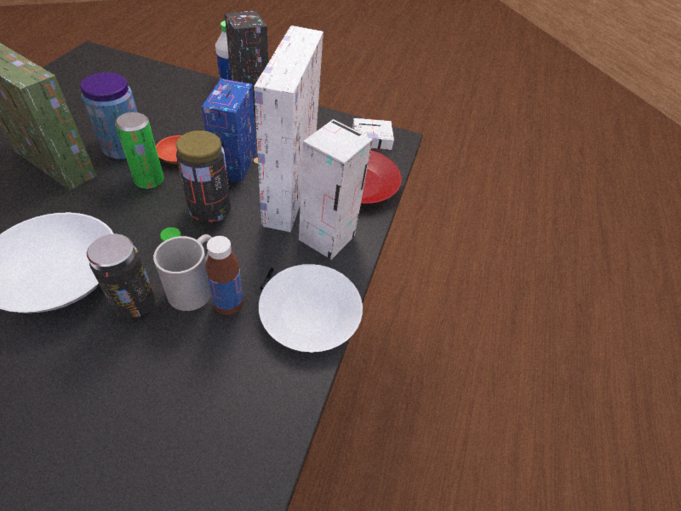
camera to the plate near (310,307) distance pls
Roughly is fine.

about 69 cm

Is the distance from the camera to the bowl near (48,261) smaller than the distance from the camera to the box near (375,132)? Reply YES or NO.

YES

Given pixel (303,97) and pixel (451,131), return the one closer to the camera.

pixel (303,97)

From where this photo was taken, how far away is pixel (186,262)? Roughly is fine.

about 68 cm

Estimate depth: pixel (283,289). Roughly is fine.

about 70 cm

Which is at a greater distance from the camera, pixel (290,431) or pixel (615,251)?

pixel (615,251)

Let me know the depth of pixel (163,261). Roughly is fine.

about 65 cm

